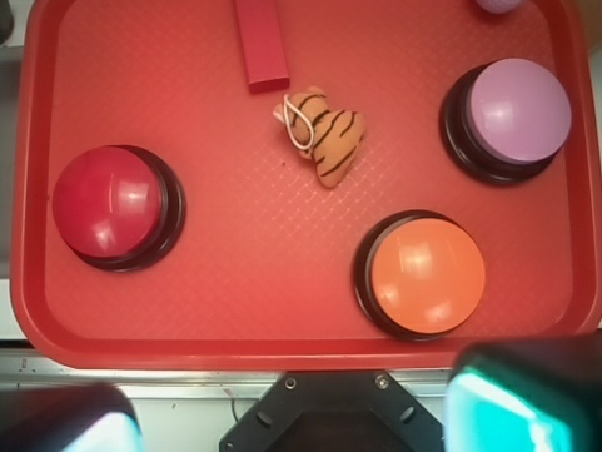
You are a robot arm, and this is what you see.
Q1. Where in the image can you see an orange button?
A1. [428, 272]

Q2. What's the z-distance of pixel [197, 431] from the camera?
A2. Approx. 10.7 inches

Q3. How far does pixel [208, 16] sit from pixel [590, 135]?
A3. Approx. 11.3 inches

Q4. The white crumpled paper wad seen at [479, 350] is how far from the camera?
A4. No white crumpled paper wad visible

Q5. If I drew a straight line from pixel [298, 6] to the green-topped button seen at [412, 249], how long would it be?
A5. No green-topped button visible

